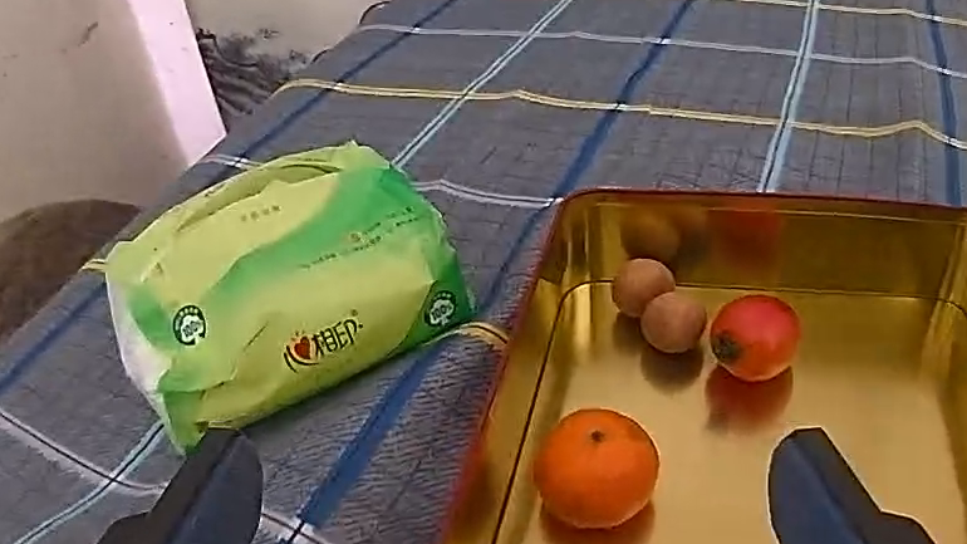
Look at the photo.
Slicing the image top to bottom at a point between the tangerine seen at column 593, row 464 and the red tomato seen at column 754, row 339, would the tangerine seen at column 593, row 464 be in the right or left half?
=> left
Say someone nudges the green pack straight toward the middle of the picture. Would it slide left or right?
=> right
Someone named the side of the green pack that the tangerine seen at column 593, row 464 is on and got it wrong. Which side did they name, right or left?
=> left
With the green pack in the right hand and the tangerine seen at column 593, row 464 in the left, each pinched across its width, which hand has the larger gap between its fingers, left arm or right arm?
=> right arm
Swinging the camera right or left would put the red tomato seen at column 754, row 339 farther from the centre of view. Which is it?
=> left
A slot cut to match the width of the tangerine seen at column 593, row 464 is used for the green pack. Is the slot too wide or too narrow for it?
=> too narrow
